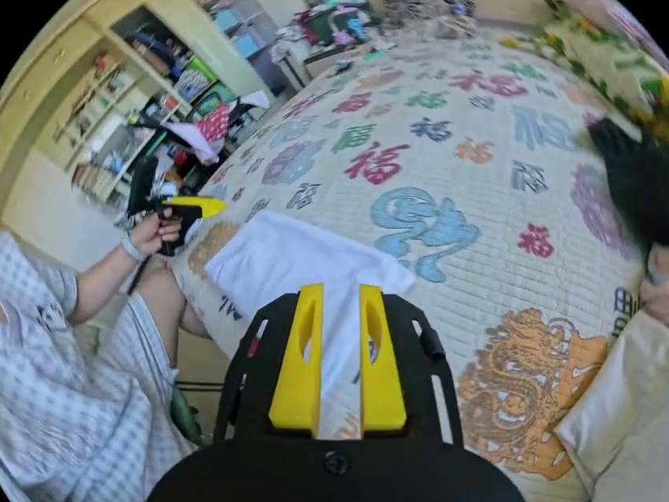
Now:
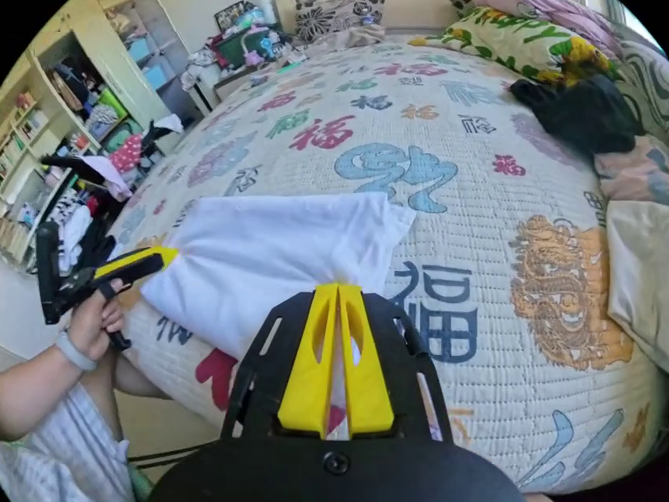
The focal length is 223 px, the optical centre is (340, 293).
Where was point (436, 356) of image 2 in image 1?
hidden
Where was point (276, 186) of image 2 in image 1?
[324, 214]
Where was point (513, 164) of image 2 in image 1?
[542, 240]
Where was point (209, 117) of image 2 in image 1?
[294, 101]
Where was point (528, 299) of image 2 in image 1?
[474, 384]
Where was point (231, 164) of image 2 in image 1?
[297, 174]
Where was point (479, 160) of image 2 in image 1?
[508, 228]
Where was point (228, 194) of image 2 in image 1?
[289, 206]
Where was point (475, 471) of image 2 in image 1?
on the gripper
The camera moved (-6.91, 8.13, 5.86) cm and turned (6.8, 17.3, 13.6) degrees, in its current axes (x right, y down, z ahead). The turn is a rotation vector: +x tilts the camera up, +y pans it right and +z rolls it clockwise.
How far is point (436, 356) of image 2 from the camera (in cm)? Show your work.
In image 1: hidden, so can't triangulate
Depth: about 15.5 cm
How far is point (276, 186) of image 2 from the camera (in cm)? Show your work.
In image 1: (324, 214)
Lens distortion: too large to triangulate
Depth: about 28.4 cm
